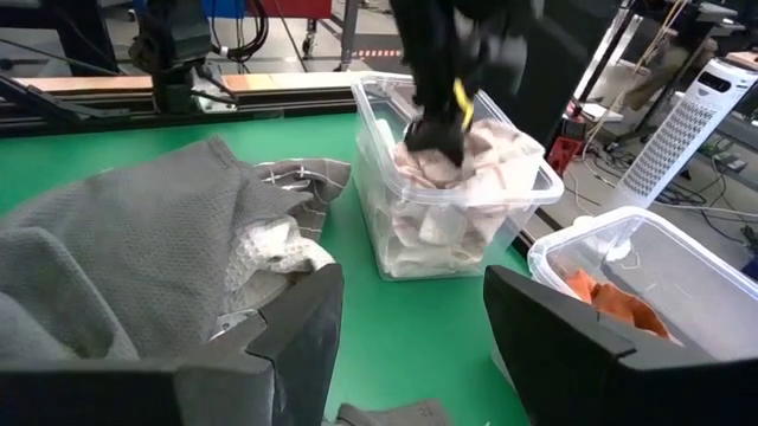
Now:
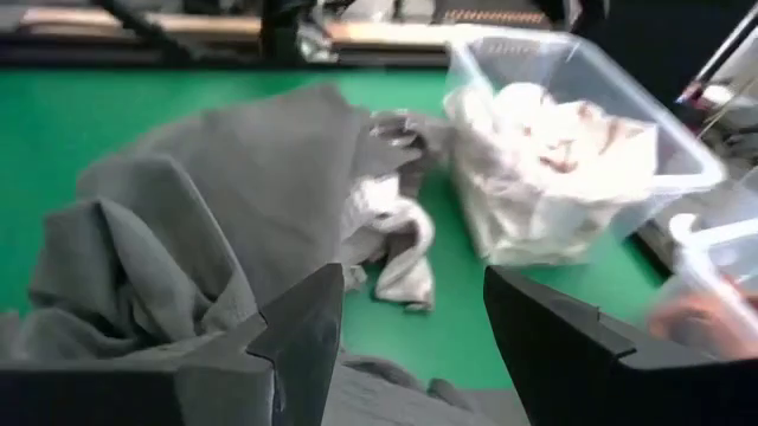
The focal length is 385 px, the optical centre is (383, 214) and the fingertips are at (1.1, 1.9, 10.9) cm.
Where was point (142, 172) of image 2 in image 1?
[11, 249]
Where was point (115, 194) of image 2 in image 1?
out of view
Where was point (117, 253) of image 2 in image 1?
out of view
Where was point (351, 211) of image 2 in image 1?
[242, 258]
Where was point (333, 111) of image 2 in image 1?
[220, 166]
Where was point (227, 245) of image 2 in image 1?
[108, 309]
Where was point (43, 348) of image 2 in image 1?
out of view
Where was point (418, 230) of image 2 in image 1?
[315, 267]
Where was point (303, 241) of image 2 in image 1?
[186, 296]
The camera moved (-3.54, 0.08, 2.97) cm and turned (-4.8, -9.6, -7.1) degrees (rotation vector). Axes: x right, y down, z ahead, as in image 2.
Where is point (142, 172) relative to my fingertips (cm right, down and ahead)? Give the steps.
Match in image 1: (11, 249)
Lens distortion: small, but the point shifts too little to triangulate reliably
Depth ≈ 23.1 cm
Right of the camera ≈ -14.7 cm
Down from the camera ≈ -2.6 cm
Offset = (right, down, depth) − fingertips = (-14.7, -2.6, 23.1) − (1.1, 1.9, 10.9) = (-15.8, -4.5, 12.2) cm
Between the fingers? no
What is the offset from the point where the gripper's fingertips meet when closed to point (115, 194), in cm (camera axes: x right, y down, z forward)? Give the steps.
Match in image 1: out of view, so can't triangulate
Depth ≈ 22.1 cm
Right of the camera ≈ -15.6 cm
Down from the camera ≈ -1.2 cm
Offset = (right, down, depth) − fingertips = (-15.6, -1.2, 22.1) − (1.1, 1.9, 10.9) = (-16.7, -3.1, 11.2) cm
Between the fingers? no
